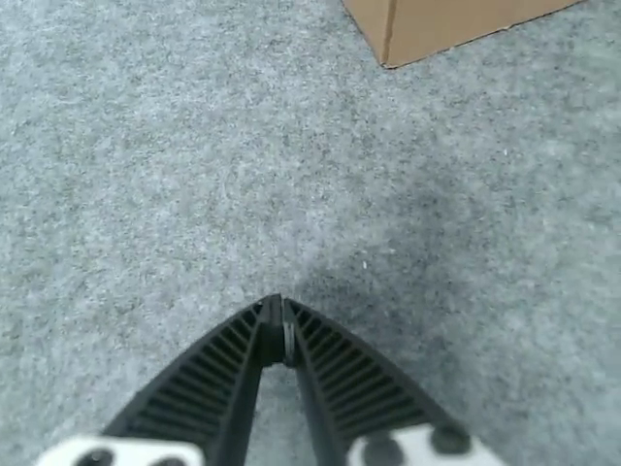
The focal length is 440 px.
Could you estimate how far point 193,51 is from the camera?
22.5 centimetres

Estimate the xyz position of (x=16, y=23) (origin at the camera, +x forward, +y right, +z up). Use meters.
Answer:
(0.239, -0.161, 0.115)

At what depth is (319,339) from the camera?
110mm

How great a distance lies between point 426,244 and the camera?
17.8cm

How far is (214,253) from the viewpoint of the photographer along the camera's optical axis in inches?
7.11

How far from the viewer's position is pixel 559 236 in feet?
0.582

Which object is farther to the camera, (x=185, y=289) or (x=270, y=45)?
(x=270, y=45)

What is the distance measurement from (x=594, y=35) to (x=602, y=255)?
119 millimetres

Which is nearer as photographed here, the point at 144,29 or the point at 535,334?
the point at 535,334

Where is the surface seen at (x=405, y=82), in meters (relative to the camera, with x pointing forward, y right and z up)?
(0.212, 0.046, 0.073)

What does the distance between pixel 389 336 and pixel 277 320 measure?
0.064 m

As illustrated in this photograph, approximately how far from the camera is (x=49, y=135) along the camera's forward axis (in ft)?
0.680

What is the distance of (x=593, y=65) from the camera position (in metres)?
0.210

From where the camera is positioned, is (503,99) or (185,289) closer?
(185,289)

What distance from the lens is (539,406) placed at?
0.153 meters

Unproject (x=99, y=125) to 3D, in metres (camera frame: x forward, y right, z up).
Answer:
(0.208, -0.099, 0.051)

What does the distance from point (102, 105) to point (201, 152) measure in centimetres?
5.8

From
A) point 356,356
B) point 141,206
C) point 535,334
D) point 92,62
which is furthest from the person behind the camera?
point 92,62

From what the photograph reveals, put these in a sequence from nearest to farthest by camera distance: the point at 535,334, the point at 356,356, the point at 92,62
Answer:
the point at 356,356 → the point at 535,334 → the point at 92,62

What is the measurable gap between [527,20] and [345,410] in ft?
0.726

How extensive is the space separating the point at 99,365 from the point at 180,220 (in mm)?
64

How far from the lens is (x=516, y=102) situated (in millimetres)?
204
